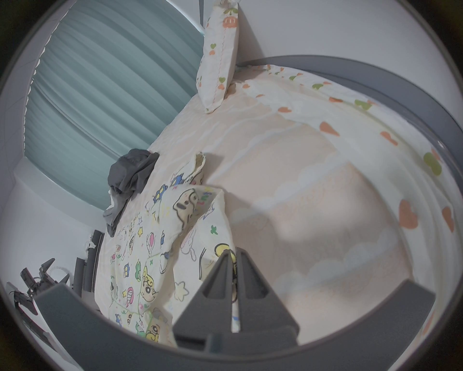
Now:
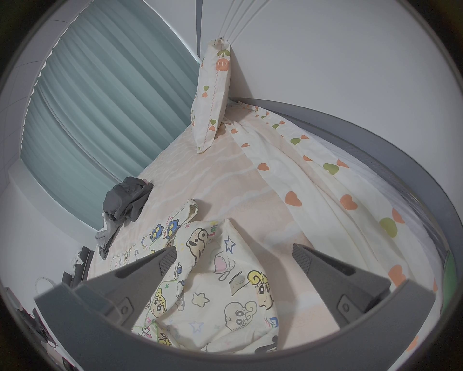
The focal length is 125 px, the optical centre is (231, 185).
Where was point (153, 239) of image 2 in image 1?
[156, 200]
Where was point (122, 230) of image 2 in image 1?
[129, 204]
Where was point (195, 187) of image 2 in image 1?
[205, 141]
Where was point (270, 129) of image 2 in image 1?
[287, 81]
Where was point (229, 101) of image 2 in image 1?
[238, 66]
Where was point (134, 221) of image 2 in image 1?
[140, 192]
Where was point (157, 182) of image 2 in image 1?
[163, 151]
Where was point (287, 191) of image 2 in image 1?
[320, 122]
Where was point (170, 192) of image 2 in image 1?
[176, 154]
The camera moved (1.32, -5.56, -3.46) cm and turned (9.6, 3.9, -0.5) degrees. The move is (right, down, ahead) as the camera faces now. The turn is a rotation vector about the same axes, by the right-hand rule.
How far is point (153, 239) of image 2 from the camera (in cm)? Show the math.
Same point in image 1: (156, 200)
Lens distortion: too large to triangulate
Depth: about 22.7 cm
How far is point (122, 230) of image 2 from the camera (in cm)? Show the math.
Same point in image 1: (129, 204)
Lens distortion: too large to triangulate
Depth: about 49.9 cm
